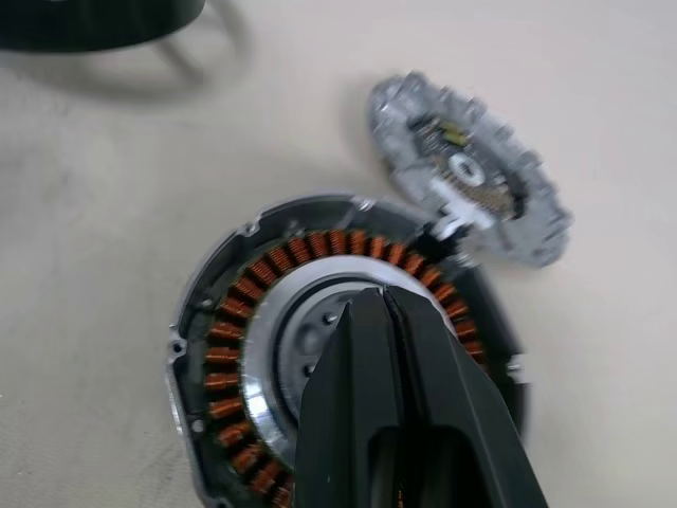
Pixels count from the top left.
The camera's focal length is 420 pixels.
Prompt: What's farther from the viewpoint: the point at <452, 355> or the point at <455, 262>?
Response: point at <455, 262>

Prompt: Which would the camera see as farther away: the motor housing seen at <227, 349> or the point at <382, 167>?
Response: point at <382, 167>

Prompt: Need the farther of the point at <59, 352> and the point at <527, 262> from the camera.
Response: point at <527, 262>

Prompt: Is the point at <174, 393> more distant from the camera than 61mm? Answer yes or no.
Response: Yes

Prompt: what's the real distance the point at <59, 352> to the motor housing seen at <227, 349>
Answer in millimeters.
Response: 45

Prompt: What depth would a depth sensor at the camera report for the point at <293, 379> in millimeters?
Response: 102

